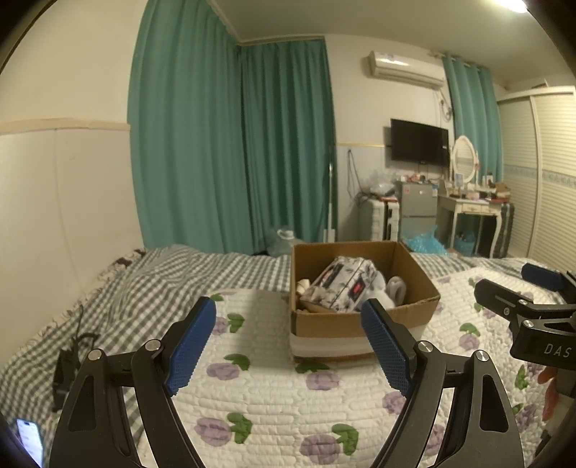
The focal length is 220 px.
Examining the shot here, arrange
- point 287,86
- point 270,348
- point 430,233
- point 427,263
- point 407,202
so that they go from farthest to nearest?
point 287,86, point 407,202, point 430,233, point 427,263, point 270,348

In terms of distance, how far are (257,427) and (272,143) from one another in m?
2.24

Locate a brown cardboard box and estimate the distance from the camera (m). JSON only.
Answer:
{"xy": [324, 324], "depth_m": 0.256}

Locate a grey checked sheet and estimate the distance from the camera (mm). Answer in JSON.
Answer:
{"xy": [144, 288], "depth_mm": 376}

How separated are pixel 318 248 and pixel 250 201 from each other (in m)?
1.90

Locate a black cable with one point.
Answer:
[74, 343]

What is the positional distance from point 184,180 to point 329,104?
1.65 metres

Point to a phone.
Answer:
(31, 441)

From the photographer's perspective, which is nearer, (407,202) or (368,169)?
(407,202)

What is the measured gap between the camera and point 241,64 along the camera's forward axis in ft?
5.79

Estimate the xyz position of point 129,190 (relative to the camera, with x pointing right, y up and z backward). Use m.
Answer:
(-0.546, 0.179, -0.624)

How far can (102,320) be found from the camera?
326 mm

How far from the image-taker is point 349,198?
2.14m

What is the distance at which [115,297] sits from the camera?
374mm

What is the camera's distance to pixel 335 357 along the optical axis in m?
0.30

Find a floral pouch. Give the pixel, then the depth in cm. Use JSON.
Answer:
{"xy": [342, 284], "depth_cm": 32.6}

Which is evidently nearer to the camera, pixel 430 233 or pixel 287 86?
pixel 430 233

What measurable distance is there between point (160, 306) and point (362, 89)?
2409 millimetres

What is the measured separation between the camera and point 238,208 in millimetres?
1958

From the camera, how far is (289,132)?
6.700 feet

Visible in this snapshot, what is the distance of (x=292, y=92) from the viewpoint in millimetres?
1899

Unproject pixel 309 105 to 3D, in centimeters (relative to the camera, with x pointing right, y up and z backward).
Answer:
(23.9, 137.7, -193.3)
